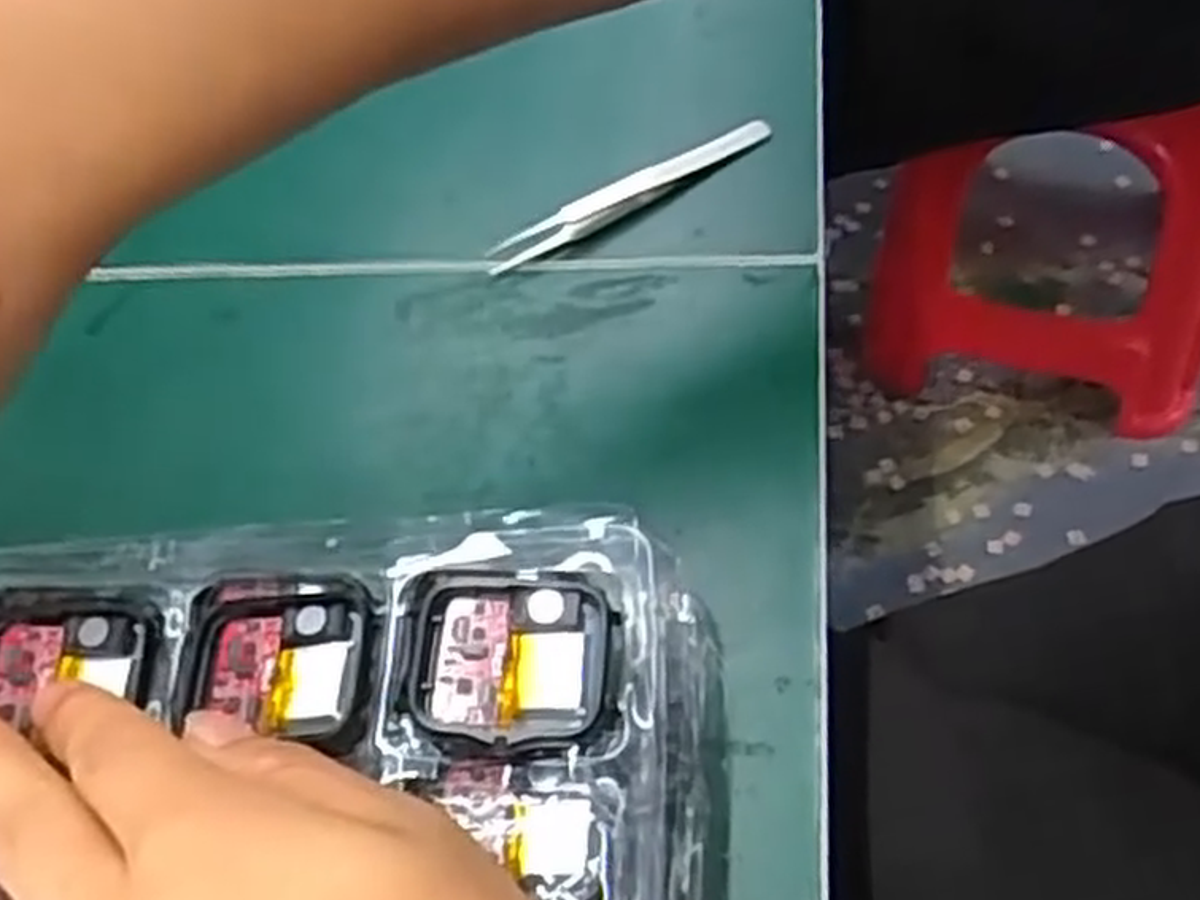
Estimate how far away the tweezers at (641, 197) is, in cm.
41.6
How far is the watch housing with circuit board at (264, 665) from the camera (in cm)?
27.0
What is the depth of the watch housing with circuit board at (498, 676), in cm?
26.5
